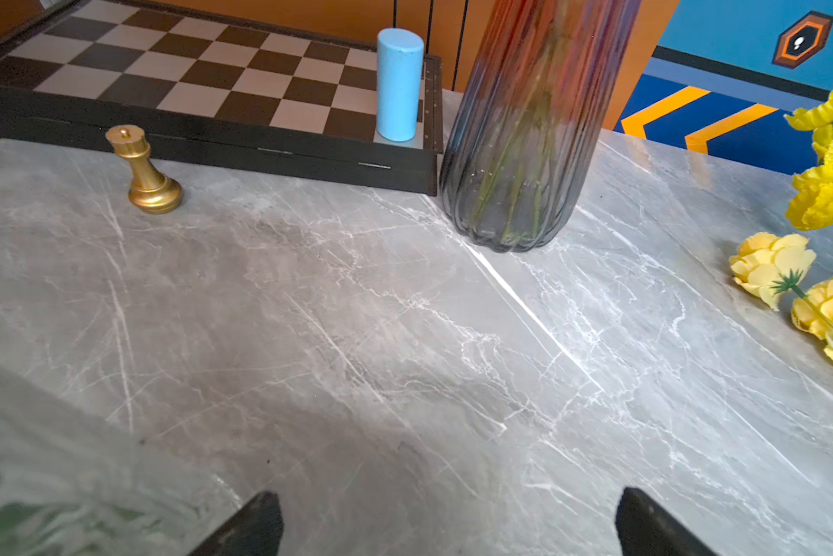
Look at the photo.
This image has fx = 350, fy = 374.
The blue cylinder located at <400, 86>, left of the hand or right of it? left
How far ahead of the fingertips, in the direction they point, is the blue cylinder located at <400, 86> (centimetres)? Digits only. 21.0
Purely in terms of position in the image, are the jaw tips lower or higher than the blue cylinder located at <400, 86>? lower
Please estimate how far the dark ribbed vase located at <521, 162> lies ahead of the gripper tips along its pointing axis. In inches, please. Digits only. 6.7
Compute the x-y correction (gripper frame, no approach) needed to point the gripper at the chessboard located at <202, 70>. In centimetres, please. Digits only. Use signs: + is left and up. [19.1, 11.8]
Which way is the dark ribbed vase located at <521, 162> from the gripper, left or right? right
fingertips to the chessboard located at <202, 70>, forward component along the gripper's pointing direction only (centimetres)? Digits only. 25.7
